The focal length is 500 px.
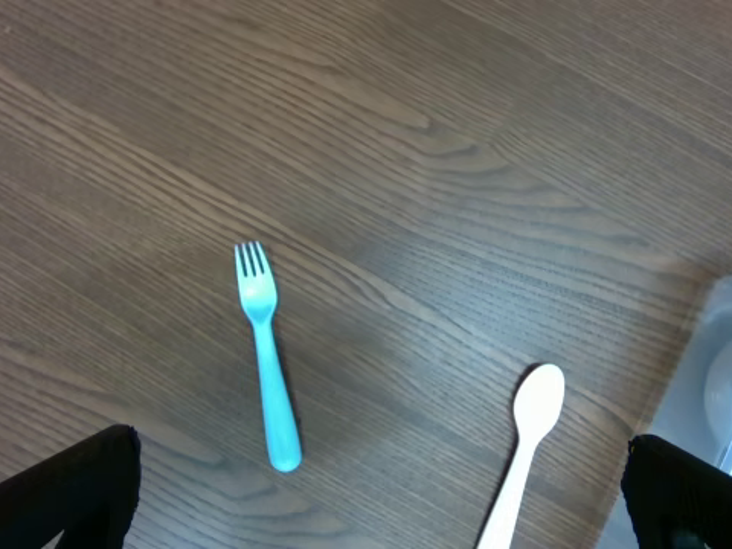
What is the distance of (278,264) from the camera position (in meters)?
0.36

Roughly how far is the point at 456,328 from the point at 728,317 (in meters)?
0.20

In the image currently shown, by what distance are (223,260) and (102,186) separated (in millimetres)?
102

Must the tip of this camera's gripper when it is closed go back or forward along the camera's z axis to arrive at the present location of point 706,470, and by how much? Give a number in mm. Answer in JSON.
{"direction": "back", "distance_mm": 22}

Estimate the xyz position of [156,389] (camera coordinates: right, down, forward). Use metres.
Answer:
(-0.146, 0.080, 0.350)

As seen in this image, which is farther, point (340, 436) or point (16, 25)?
point (16, 25)

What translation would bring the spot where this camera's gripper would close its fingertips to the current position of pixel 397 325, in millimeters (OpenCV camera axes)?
(20, 3, 259)

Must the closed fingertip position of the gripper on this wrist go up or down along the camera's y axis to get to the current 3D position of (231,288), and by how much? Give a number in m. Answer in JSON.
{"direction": "up", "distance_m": 0.024}

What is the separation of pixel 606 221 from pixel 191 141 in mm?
311

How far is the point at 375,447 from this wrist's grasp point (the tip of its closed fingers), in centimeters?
26.7

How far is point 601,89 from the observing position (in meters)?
0.37

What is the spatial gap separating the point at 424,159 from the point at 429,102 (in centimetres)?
4.3

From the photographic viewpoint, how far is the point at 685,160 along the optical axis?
14.38 inches

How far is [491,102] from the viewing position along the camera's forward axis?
0.37 metres

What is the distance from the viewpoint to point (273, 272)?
0.36m

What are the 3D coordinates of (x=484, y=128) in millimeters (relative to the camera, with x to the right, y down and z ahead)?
(88, -109, 366)

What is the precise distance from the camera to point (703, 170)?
36.5cm

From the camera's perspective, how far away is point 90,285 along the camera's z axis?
35.5 cm

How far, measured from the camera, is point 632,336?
0.35m

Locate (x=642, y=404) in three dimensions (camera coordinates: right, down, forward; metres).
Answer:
(0.201, 0.095, 0.350)

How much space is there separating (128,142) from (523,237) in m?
0.29

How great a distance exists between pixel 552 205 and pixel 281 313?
0.21 meters

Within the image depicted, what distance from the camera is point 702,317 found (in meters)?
0.36

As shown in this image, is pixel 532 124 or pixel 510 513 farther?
pixel 532 124
